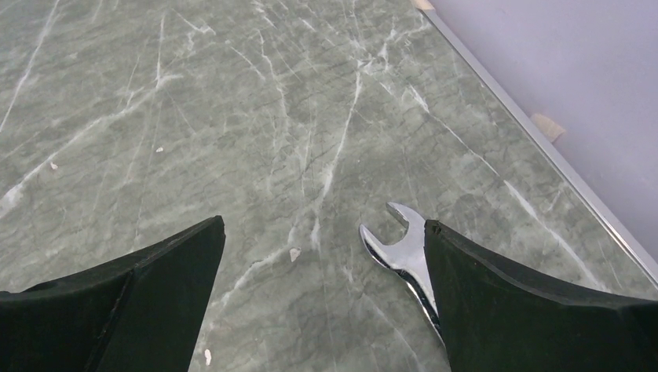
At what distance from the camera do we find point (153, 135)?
266 mm

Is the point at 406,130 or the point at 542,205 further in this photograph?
the point at 406,130

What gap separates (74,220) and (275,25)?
0.779ft

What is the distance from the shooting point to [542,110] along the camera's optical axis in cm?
29.0

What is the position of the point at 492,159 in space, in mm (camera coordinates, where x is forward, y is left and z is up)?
(250, -121, 19)

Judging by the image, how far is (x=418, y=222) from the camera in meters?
0.219

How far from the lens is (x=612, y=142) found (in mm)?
243

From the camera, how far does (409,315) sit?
0.197 metres

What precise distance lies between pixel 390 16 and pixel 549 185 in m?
0.216

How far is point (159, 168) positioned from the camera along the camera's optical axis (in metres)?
0.251

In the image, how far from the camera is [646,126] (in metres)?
0.218

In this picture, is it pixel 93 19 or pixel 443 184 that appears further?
pixel 93 19

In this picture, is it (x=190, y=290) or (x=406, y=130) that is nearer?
(x=190, y=290)

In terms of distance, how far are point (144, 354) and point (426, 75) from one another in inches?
11.05

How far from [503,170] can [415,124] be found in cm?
7.3

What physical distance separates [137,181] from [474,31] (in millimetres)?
331

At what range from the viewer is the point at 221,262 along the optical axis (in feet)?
0.705

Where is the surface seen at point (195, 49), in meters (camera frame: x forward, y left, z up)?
(0.315, 0.123, 0.127)

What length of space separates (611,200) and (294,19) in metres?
0.316

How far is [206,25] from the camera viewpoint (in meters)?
0.331

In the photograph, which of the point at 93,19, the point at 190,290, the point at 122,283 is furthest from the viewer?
the point at 93,19

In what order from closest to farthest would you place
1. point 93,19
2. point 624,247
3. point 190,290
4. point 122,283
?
1. point 122,283
2. point 190,290
3. point 624,247
4. point 93,19

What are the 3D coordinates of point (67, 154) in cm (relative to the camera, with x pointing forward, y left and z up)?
(25.8, 19.7, 2.4)
